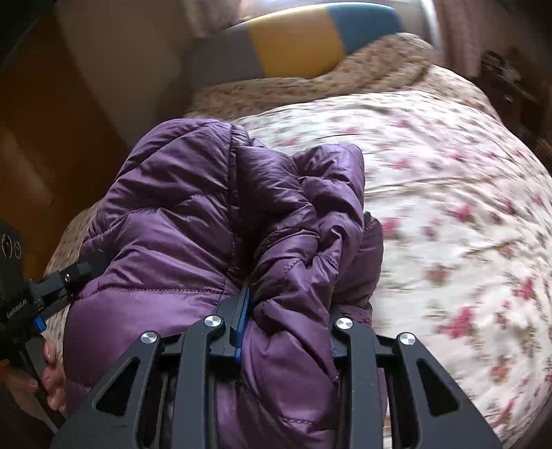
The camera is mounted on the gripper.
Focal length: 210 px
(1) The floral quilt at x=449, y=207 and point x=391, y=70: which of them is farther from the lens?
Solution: point x=391, y=70
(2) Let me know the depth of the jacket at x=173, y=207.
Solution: 114 mm
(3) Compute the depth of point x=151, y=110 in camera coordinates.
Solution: 1151 mm
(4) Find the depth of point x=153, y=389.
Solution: 43 mm
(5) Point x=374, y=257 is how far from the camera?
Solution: 114 mm
